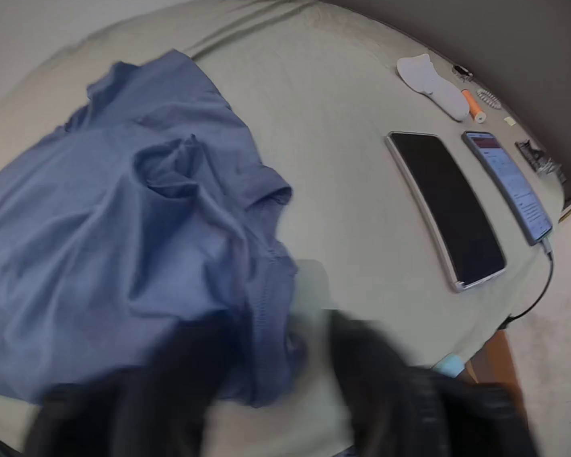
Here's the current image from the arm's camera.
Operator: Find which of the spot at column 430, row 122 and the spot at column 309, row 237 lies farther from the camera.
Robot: spot at column 430, row 122
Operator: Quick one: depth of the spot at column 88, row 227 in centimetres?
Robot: 17.3
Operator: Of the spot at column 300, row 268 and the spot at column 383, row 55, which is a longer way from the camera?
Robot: spot at column 383, row 55
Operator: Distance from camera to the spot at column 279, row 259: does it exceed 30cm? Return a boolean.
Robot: false
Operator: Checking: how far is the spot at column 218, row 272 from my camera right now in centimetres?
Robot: 17.6
